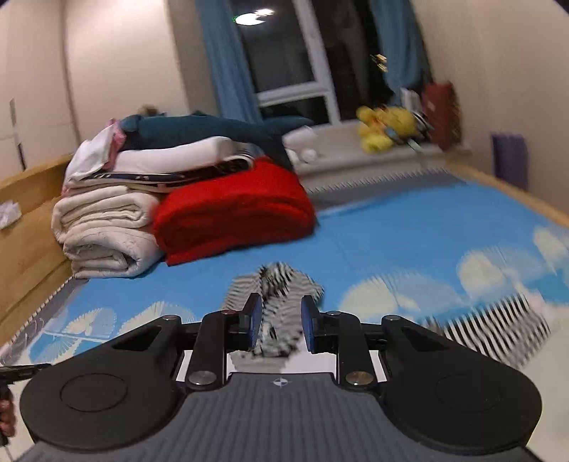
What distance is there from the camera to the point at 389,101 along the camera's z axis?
168.9 centimetres

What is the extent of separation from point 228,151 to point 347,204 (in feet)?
1.69

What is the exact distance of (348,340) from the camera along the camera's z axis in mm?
77

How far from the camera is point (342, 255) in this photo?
752 mm

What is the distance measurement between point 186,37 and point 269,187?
49.94 inches

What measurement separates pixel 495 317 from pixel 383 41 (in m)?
1.94

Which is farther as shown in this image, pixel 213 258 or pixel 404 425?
pixel 213 258

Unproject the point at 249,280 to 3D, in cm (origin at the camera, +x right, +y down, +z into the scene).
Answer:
(-8.8, 11.1, 70.2)

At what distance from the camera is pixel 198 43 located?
1404 millimetres

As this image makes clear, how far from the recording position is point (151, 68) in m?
1.11

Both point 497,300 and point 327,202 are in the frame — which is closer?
point 497,300

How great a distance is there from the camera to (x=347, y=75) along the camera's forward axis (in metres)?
1.79

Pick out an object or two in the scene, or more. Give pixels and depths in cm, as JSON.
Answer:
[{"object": "striped hood", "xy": [281, 284], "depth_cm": 64.1}]

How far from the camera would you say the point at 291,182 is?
93.4 centimetres

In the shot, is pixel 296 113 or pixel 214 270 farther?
pixel 296 113

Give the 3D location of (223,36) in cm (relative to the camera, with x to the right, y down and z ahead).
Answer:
(-42.3, -146.6, 147.5)

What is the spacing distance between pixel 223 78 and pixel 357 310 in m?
1.76

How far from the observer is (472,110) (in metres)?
0.99
